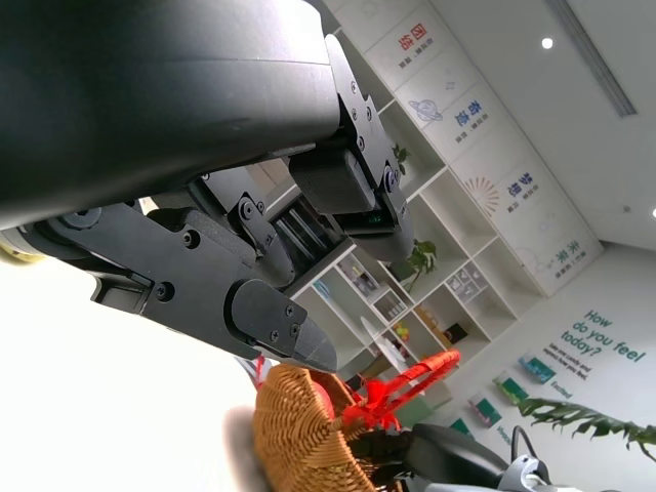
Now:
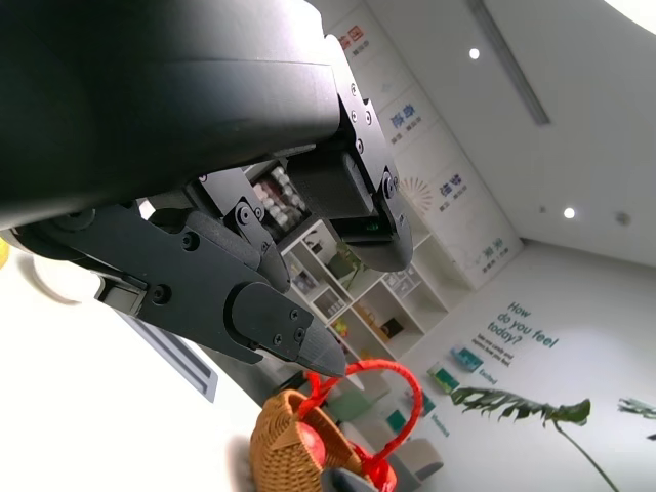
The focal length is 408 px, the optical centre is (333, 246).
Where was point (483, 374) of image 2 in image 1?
[555, 387]
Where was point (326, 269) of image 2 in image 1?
[387, 271]
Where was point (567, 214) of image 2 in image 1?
[654, 214]
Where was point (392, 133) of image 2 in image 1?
[456, 132]
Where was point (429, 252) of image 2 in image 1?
[496, 255]
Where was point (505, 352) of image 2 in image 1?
[582, 364]
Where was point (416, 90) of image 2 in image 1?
[483, 86]
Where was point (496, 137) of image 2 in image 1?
[572, 132]
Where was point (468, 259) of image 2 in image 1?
[540, 263]
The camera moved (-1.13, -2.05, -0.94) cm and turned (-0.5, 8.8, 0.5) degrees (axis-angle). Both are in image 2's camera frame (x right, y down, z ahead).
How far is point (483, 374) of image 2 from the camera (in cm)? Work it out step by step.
Same point in image 1: (555, 387)
Lens distortion: small
With the camera's turn undone = (555, 387) rotated by (0.5, -8.8, -0.5) degrees = (480, 372)
Disparity in x = 480 - 483 = -3 px, too small to triangulate
Estimated depth: about 314.7 cm
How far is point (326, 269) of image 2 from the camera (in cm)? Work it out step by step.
Same point in image 1: (387, 271)
Lens distortion: small
With the camera's turn undone = (387, 271) rotated by (0.5, -8.8, -0.5) degrees = (324, 267)
Disparity in x = 324 - 326 = -2 px, too small to triangulate
Estimated depth: about 367.9 cm
